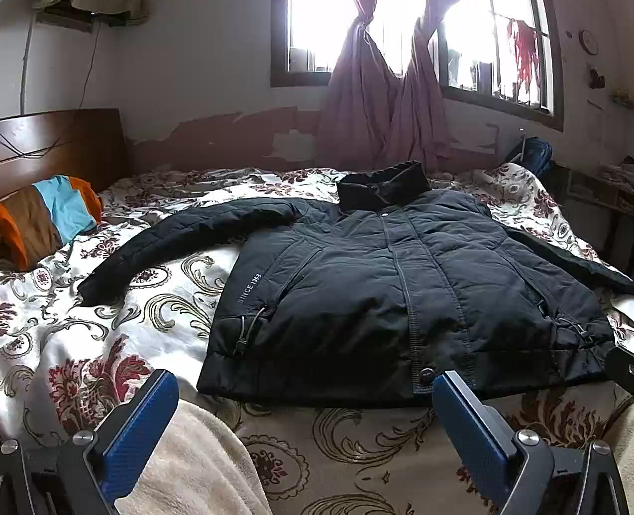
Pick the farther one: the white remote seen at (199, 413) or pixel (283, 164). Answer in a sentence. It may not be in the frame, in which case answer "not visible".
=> not visible
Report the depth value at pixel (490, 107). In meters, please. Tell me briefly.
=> Estimated at 1.343 metres.
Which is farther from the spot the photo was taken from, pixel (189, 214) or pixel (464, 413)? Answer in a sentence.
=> Pixel (189, 214) is the more distant one.
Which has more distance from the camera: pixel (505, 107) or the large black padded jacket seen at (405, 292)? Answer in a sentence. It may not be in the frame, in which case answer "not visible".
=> Pixel (505, 107) is more distant.
